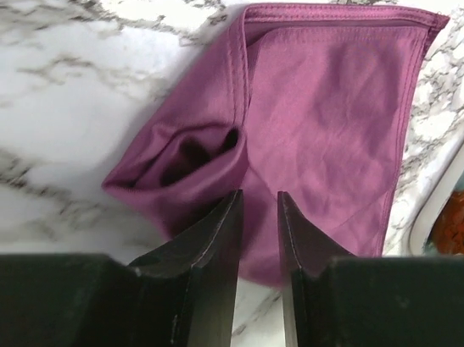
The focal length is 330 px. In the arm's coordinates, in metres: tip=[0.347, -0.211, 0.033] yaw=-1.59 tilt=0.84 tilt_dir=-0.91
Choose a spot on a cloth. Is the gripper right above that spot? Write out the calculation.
Cloth: at (293, 106)
Where the gripper would land: (239, 187)
Error right in the image ≈ 0.037 m
Error up in the image ≈ 0.033 m
Image right, in the arm's axes = (cos(yaw), sin(yaw)) = (cos(-1.59), sin(-1.59)) = (-0.019, -1.000)
Image up, in the arm's axes = (-sin(yaw), cos(yaw)) = (1.000, -0.019)
Move = error right × image right + error up × image up = 0.037 × (-0.019, -1.000) + 0.033 × (1.000, -0.019) = (0.032, -0.038) m
Target = tip + move = (0.347, -0.211) + (0.032, -0.038) = (0.379, -0.249) m
Distance to move = √(0.032² + (-0.038)²) = 0.050 m
Lined up (within 0.02 m)? 0.050 ≥ 0.02, so no
